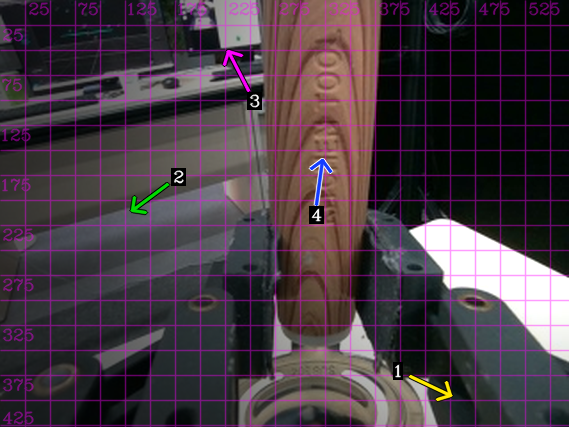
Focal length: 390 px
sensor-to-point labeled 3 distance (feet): 8
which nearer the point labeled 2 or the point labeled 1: point labeled 1
